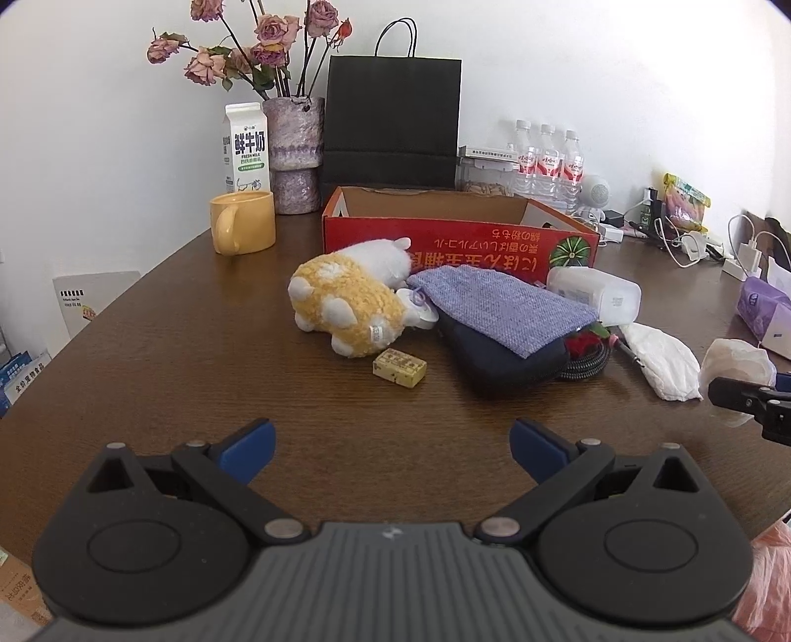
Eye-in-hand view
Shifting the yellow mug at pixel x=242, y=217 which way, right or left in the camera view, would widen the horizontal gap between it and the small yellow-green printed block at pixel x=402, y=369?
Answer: left
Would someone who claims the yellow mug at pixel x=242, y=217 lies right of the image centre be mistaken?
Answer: yes
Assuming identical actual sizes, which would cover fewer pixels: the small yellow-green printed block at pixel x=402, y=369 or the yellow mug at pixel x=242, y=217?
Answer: the yellow mug
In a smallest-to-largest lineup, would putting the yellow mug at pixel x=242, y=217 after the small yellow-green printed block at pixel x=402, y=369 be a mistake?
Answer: no
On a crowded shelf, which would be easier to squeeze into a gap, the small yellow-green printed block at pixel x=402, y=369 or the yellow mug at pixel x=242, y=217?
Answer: the small yellow-green printed block
